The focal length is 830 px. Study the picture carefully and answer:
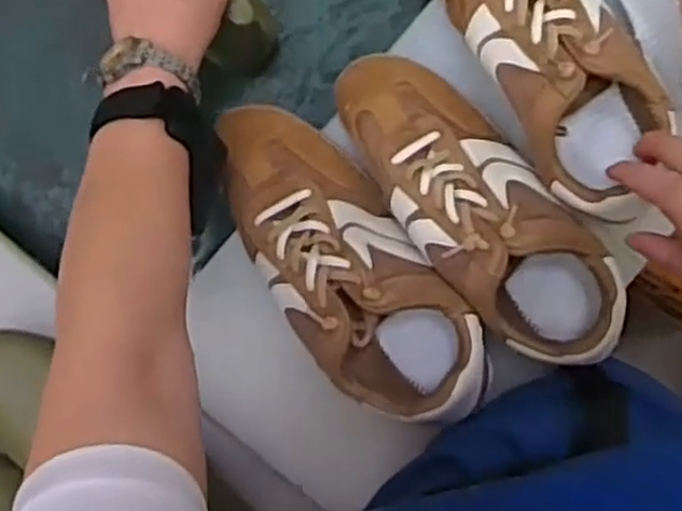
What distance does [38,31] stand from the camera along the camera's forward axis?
24.93 inches

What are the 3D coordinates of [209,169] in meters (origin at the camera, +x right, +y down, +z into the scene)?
(-0.083, -0.054, 0.523)

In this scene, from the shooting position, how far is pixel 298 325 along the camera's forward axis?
0.558 metres

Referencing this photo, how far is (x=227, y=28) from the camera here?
57.0cm

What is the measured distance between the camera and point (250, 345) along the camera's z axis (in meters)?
0.586

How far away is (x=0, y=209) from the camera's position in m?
0.639

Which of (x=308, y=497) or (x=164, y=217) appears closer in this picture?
(x=164, y=217)

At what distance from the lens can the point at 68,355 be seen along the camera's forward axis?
365 mm

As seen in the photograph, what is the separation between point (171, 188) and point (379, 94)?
0.187m

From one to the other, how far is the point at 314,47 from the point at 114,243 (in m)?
0.308

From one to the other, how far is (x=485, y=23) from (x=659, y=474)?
0.338m

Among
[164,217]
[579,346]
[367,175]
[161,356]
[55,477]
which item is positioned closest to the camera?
[55,477]

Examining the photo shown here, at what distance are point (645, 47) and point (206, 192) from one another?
0.324m

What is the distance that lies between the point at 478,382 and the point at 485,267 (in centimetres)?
7.6

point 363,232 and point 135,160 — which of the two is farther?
point 363,232

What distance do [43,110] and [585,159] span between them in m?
0.404

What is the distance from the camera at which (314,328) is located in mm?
548

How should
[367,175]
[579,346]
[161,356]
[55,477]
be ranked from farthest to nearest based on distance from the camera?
[367,175], [579,346], [161,356], [55,477]

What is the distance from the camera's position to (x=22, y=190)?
639 millimetres

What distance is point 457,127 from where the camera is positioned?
0.568 m

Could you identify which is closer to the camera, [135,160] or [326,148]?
[135,160]

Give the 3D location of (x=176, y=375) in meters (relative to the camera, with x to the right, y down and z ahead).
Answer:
(-0.078, 0.057, 0.391)

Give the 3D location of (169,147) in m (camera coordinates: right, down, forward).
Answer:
(-0.093, -0.059, 0.451)
